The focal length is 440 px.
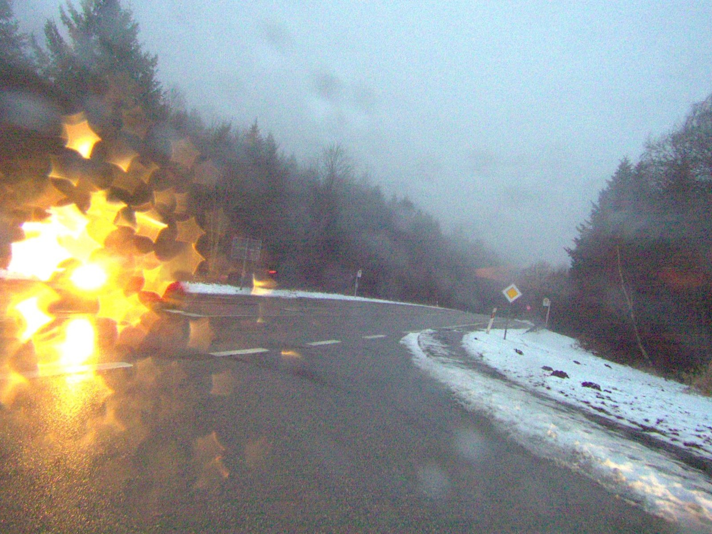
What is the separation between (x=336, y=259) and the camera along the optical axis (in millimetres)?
57146

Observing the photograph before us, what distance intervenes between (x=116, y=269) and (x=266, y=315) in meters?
4.91

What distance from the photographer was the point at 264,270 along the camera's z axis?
45109 mm

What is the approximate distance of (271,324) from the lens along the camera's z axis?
40.9ft

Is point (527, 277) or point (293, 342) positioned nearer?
point (293, 342)

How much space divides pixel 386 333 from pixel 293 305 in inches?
320

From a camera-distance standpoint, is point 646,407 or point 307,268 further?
point 307,268

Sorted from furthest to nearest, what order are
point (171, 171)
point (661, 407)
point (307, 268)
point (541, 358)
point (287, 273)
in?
1. point (307, 268)
2. point (287, 273)
3. point (171, 171)
4. point (541, 358)
5. point (661, 407)

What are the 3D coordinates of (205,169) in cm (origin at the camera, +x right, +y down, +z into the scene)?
(-1047, -650, 3075)

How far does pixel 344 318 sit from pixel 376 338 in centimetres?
545

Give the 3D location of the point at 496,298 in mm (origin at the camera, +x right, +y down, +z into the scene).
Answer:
(5781, 1271, 18067)

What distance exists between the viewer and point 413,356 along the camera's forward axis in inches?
413

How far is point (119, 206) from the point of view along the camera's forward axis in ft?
104

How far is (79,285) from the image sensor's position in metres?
10.7

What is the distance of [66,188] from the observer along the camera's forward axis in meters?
30.3

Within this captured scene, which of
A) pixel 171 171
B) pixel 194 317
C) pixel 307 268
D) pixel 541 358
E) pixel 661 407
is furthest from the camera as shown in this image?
pixel 307 268

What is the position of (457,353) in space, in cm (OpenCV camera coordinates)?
(258, 212, 1113)

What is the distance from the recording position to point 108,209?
31419mm

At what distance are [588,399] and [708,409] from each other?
4.18 metres

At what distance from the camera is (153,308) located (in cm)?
1217

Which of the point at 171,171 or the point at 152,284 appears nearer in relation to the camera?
the point at 152,284

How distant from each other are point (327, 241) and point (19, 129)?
32959mm

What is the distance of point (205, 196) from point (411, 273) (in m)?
44.5
